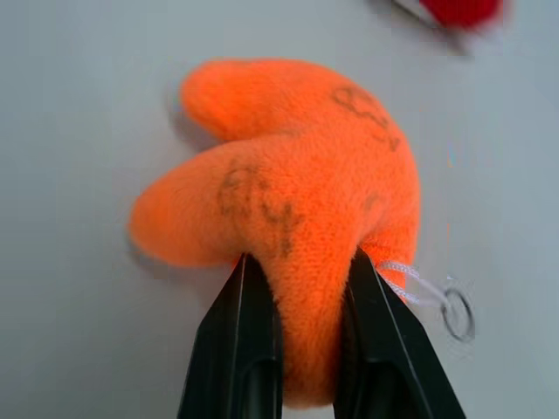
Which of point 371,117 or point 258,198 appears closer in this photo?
point 258,198

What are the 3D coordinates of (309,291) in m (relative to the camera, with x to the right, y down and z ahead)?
(0.007, 0.015, 0.063)

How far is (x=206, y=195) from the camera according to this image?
0.271ft

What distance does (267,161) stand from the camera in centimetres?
7.6

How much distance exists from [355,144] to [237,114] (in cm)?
4.7

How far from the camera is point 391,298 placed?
63 millimetres

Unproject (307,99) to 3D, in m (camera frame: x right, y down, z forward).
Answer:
(0.010, -0.031, 0.100)

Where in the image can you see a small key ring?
[458, 314]

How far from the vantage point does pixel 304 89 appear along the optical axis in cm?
10.3

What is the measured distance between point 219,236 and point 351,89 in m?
0.06

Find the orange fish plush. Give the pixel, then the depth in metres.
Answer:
(288, 191), 0.070 metres

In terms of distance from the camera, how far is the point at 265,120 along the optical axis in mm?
107

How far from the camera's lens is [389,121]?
0.339 ft

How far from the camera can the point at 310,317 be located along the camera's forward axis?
2.48 inches

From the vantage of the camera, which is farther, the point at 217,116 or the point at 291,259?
the point at 217,116

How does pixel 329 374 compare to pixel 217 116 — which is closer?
pixel 329 374

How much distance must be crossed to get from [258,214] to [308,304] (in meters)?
0.02

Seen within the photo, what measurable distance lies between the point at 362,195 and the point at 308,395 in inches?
1.68

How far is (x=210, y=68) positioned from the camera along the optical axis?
4.88 inches
